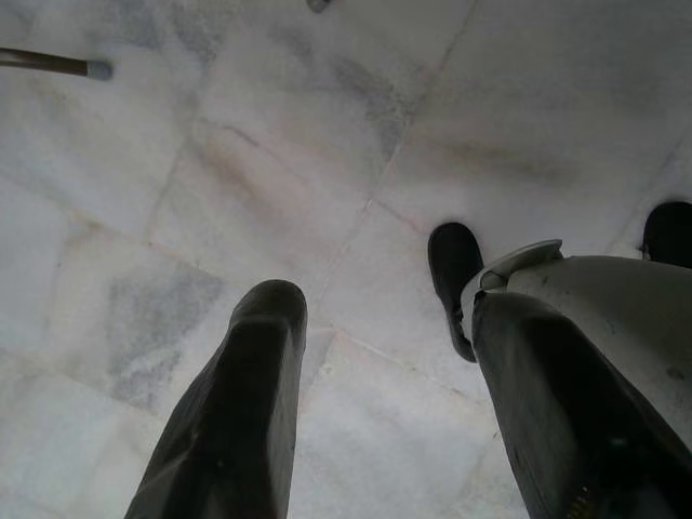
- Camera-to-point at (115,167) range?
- Somewhere near 66.4cm.
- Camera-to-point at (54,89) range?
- Somewhere near 65.8cm.
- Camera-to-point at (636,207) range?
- Somewhere near 59.5cm.
